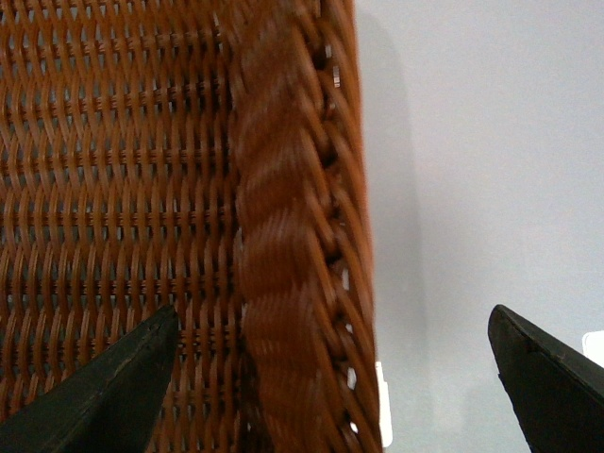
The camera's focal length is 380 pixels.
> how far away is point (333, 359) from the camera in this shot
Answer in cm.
8.3 cm.
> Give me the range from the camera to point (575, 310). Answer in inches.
6.1 in.
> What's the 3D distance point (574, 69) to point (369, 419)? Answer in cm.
17.7 cm.
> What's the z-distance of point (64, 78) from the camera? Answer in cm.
14.6 cm.
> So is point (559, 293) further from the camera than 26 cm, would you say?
No.
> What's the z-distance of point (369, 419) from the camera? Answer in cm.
8.2 cm.
